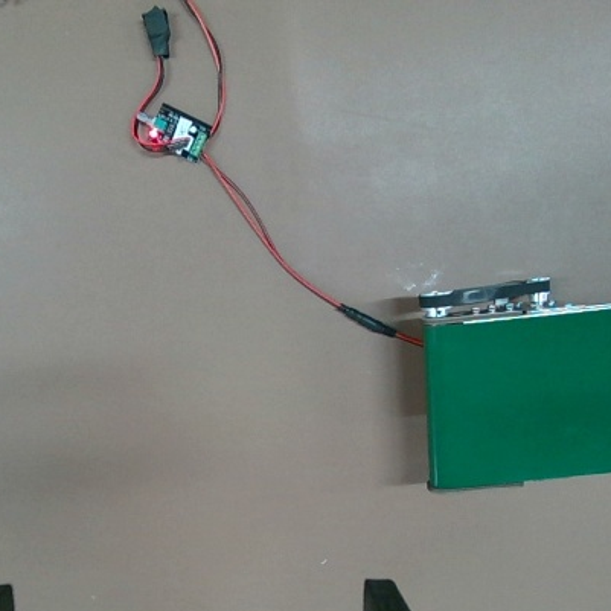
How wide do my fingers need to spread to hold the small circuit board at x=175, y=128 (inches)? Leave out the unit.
1.3
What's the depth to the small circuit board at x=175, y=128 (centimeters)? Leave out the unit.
52.5
